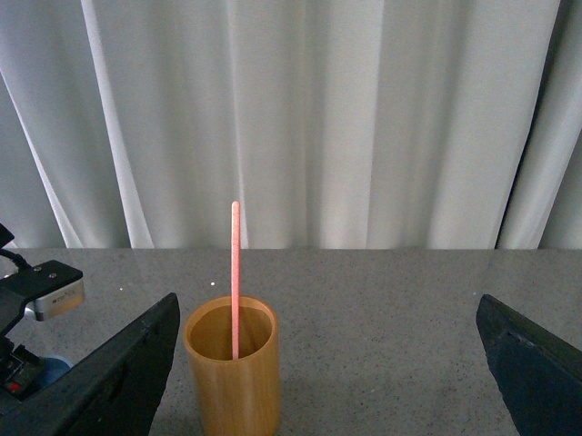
How far left or right, up or down, and forward or back must the fingertips move to reach the holder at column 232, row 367?
[A] 5.4 cm to the right, 16.5 cm up and 10.8 cm forward
[B] 5.4 cm to the left, 16.5 cm up and 10.8 cm forward
[C] 5.4 cm to the left, 16.5 cm down and 10.8 cm forward
[D] 5.4 cm to the right, 16.5 cm down and 10.8 cm forward
[C] 5.4 cm to the left, 16.5 cm down and 10.8 cm forward
